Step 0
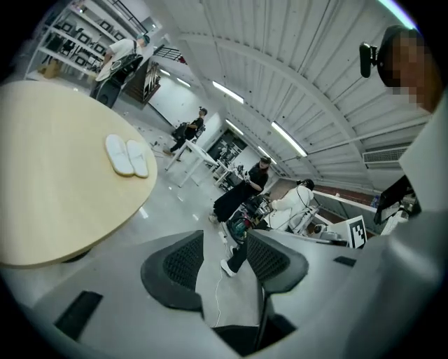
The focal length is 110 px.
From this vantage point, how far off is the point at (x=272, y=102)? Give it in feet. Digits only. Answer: 7.7
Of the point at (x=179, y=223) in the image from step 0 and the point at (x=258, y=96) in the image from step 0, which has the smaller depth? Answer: point at (x=179, y=223) in the image from step 0
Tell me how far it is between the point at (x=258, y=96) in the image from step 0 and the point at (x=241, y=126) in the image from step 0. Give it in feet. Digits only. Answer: 8.1
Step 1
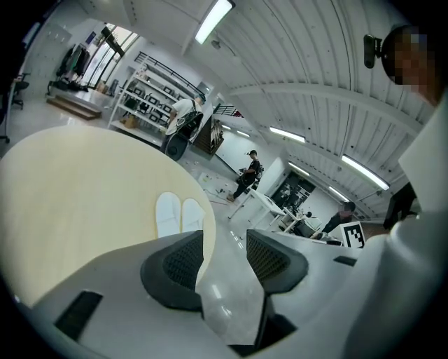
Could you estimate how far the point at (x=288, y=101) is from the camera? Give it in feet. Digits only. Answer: 6.7
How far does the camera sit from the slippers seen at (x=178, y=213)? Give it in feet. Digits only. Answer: 1.2
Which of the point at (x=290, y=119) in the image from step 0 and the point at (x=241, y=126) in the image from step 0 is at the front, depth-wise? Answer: point at (x=290, y=119) in the image from step 0
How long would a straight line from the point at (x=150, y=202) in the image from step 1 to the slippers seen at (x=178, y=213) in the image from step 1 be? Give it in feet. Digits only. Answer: 0.4
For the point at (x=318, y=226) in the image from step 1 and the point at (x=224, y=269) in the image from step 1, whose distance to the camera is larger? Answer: point at (x=318, y=226) in the image from step 1
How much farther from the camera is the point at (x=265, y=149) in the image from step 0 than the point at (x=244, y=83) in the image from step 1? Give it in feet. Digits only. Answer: 8.5
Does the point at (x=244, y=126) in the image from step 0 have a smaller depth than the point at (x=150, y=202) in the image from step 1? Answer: No.
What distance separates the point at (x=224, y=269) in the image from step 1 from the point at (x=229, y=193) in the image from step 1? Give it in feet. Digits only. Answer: 8.0
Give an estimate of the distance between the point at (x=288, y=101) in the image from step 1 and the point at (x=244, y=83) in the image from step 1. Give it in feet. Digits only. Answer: 4.3
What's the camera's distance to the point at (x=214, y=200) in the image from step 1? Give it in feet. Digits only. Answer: 8.1
